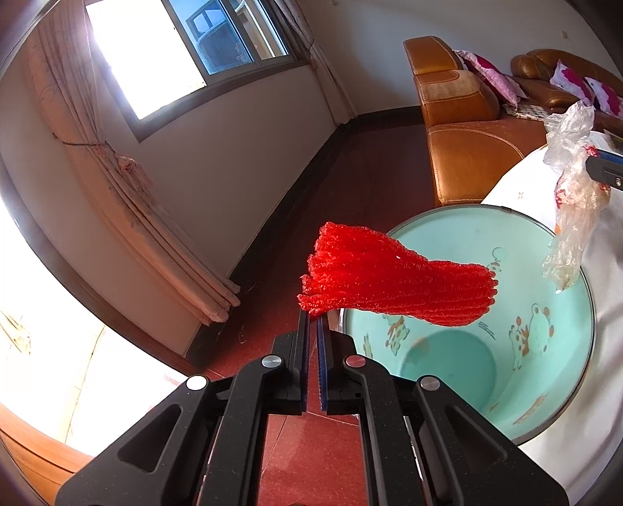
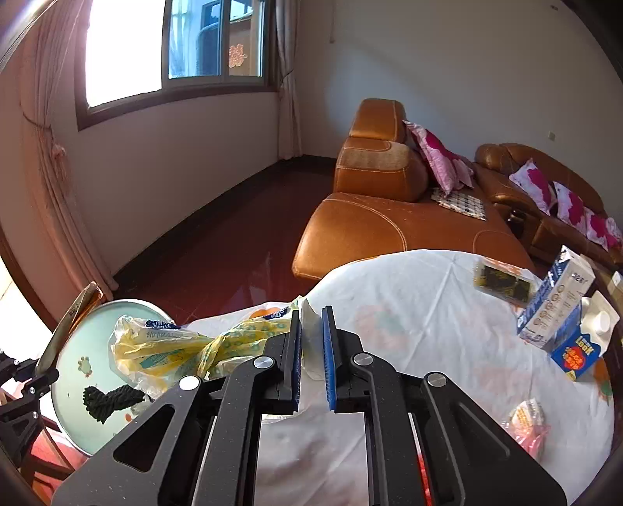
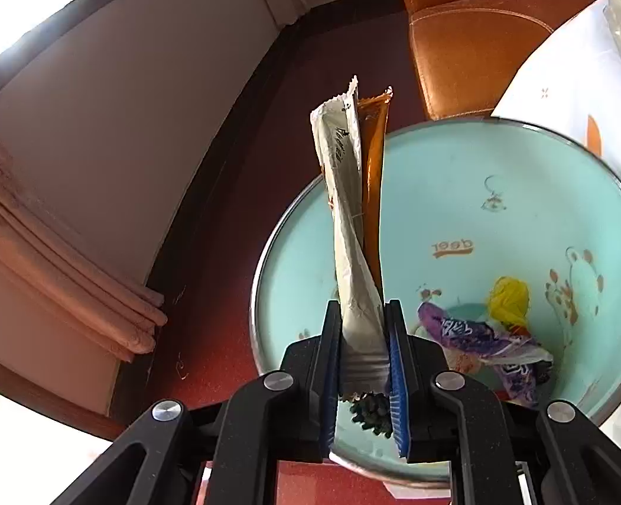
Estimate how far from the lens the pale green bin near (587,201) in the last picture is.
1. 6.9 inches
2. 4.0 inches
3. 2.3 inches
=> 1
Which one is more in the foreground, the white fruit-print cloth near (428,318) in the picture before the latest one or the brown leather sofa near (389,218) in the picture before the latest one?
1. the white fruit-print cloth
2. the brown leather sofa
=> 1
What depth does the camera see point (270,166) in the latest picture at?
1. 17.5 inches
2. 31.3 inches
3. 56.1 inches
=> 3
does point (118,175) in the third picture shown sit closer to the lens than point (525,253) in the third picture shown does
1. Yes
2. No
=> 2
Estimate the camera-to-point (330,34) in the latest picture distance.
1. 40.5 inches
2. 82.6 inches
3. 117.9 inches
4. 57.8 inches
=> 2
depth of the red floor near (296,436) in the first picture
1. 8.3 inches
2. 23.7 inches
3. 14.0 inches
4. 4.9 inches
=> 2
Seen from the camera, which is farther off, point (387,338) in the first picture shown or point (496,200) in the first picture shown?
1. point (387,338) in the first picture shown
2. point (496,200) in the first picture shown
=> 2
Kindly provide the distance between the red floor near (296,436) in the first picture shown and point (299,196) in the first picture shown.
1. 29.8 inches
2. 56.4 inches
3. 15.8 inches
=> 2
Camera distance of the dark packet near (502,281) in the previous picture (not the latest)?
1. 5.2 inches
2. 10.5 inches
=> 2
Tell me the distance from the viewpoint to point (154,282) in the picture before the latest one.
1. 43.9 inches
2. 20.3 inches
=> 1
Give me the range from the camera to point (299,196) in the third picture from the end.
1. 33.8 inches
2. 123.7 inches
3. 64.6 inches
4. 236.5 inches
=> 3
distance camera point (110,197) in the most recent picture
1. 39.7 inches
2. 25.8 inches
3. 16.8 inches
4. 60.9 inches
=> 1
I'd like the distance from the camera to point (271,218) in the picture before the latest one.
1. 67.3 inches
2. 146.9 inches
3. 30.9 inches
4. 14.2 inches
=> 1
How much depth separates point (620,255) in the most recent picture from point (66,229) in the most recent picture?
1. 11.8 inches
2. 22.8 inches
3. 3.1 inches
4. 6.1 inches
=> 2
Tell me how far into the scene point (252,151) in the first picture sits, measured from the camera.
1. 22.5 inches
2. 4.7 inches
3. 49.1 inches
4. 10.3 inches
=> 3
